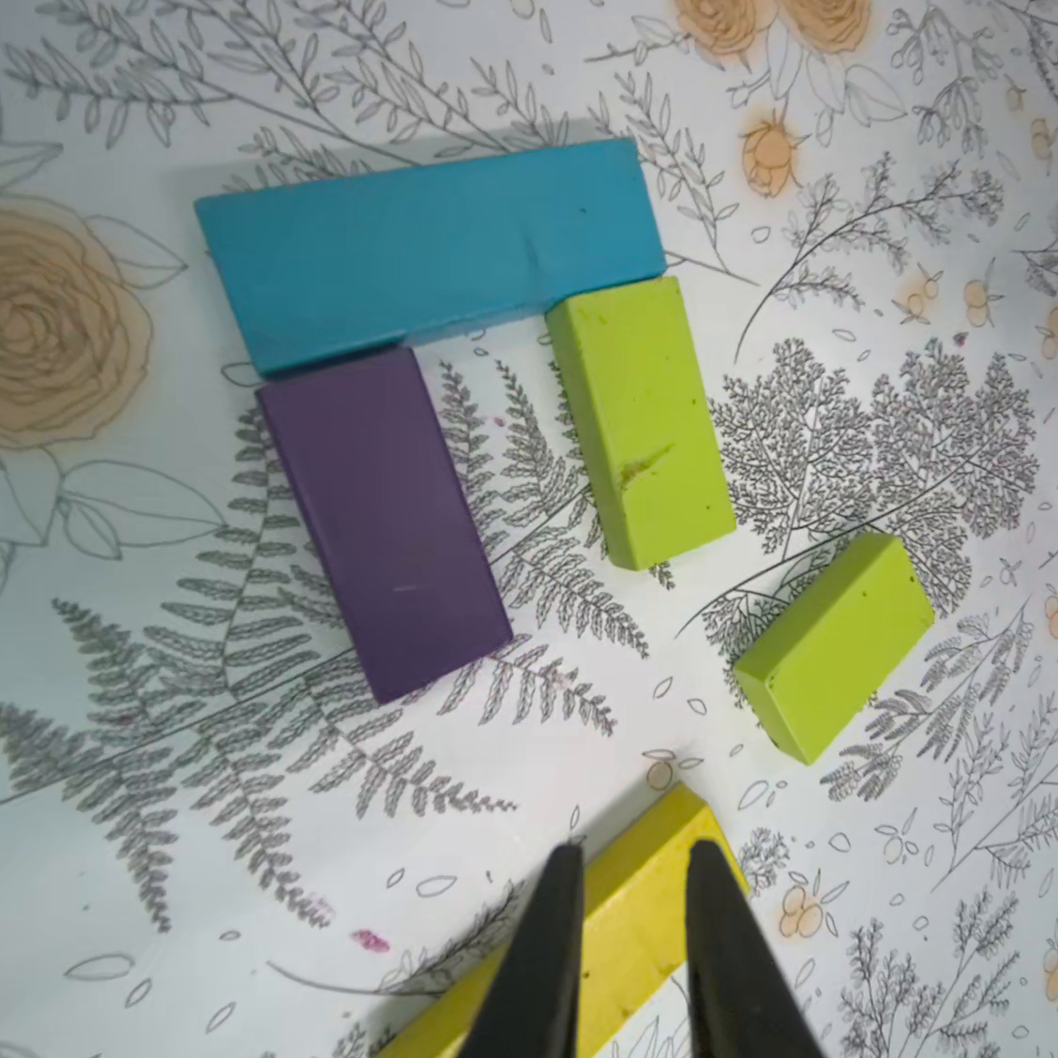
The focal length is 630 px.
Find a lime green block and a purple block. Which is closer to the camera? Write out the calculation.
Lime green block: pixel (619, 332), depth ~ 14.2 cm
Purple block: pixel (356, 430), depth ~ 11.9 cm
Depths: 11.9 < 14.2
Closer: purple block
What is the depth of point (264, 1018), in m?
0.13
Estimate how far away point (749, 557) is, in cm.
17.8
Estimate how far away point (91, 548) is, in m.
0.11
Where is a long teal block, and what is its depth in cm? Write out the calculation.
Location: (419, 253)
Edge pixels: (226, 290), (648, 193)
Size in pixels = sqrt((648 - 226)**2 + (290 - 193)**2) = 433 px
True size ~ 8.8 cm
Distance = focal length * true size / size in pixels = 630 * 8.8 / 433 = 12.8 cm
